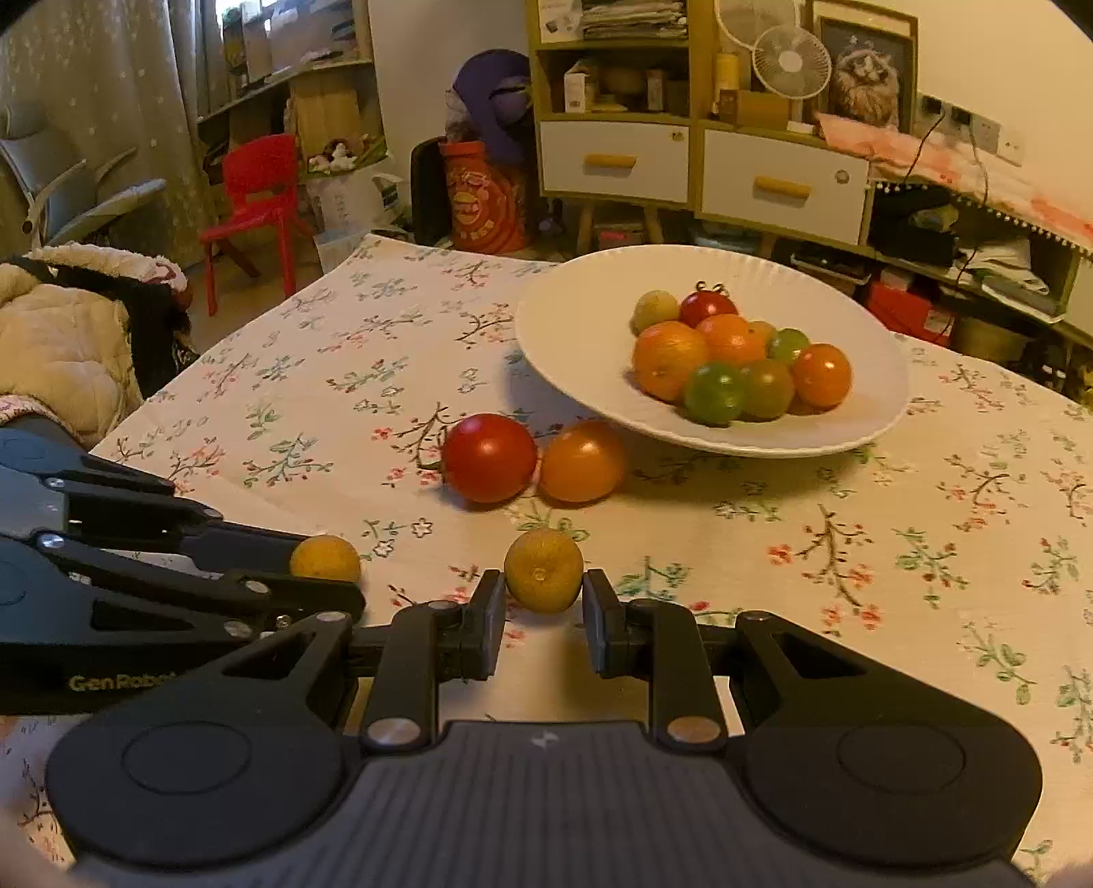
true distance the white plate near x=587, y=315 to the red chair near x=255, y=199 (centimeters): 160.5
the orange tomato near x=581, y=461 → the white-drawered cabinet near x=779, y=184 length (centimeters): 98.3
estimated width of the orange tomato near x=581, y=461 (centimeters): 3.8
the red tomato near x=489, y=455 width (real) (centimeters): 3.9
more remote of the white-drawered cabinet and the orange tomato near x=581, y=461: white-drawered cabinet
